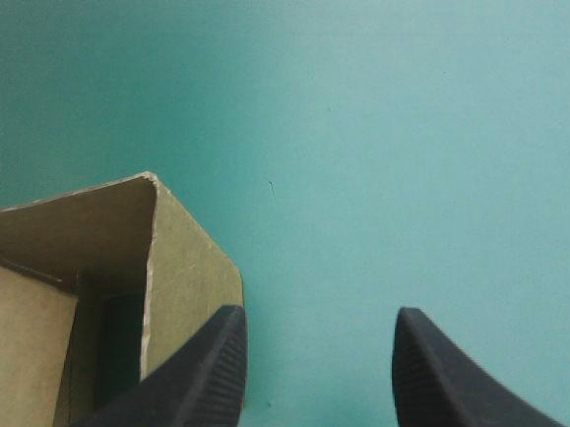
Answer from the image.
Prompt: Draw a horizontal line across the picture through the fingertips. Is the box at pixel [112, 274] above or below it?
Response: The box at pixel [112, 274] appears above the fingertips in the picture.

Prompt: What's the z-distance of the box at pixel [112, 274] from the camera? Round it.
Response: About 34 cm.

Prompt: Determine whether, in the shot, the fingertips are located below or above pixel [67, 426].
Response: The fingertips appear above pixel [67, 426] in the shot.

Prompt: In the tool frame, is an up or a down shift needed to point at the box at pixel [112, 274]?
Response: You'd move down.

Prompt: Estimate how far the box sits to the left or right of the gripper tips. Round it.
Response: Estimate: 14 cm to the left.

